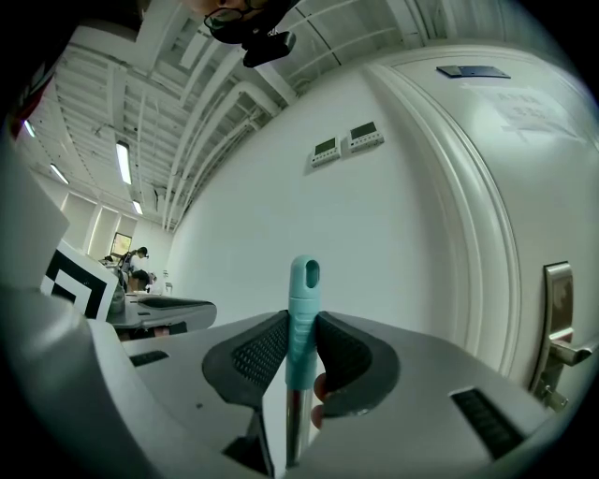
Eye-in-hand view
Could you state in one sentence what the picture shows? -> The picture is a wide-angle indoor view of a gripper grasping a teal-ended pole near a white wall and door.
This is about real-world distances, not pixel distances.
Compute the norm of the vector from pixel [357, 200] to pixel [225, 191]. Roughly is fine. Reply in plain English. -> It's about 37 inches.
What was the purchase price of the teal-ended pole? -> The price of the pole cannot be determined from the photograph.
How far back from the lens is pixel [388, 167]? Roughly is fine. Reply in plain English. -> About 10 inches.
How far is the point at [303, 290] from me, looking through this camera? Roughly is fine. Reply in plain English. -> Somewhere near 4 inches.
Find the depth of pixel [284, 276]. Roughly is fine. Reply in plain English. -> Looks like 13 inches.
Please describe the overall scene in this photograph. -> A gripper with dark, textured fingers holds a teal-topped pole with a metallic shaft in front of a white wall. A white door with a metal handle stands on the right, and two small devices with screens are mounted on the wall. On the left, the room extends back beneath exposed ceiling pipes and bright lights, with people visible in the distance.
